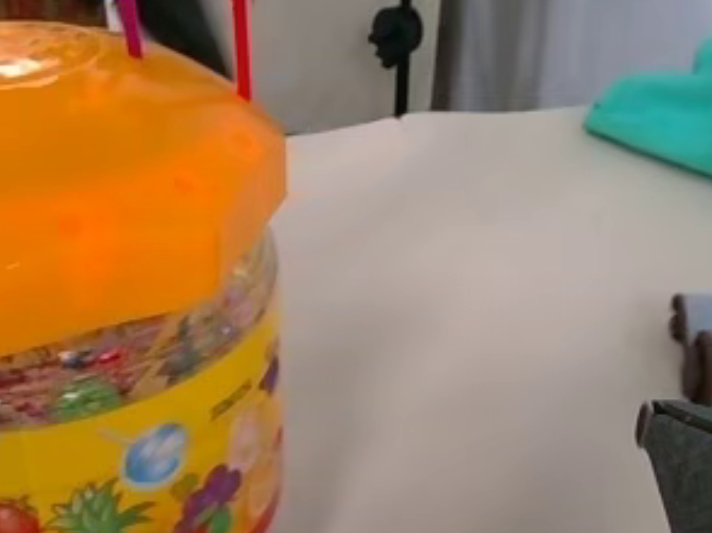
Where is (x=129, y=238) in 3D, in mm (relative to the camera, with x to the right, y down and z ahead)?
(-48, -6, 198)

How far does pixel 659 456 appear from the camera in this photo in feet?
0.340

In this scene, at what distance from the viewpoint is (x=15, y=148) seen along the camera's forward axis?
0.648 feet

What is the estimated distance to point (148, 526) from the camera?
231 mm

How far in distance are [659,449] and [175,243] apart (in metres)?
0.127

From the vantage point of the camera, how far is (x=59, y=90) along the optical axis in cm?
21.2

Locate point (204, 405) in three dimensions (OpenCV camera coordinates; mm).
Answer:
(-37, 33, 226)

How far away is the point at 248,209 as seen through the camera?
22.4 centimetres

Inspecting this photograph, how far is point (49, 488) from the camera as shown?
0.700 feet

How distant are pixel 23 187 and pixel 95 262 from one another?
21 millimetres

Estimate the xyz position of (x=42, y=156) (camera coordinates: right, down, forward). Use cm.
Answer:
(-6.6, -2.3, 19.8)

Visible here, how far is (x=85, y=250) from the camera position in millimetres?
193

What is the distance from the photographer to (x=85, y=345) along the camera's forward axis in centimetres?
20.0

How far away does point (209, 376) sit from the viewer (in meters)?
0.224
